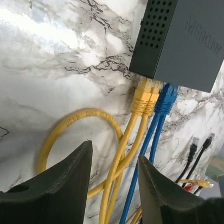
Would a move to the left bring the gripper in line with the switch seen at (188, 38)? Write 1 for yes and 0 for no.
0
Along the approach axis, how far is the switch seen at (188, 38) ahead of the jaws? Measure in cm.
about 9.2 centimeters
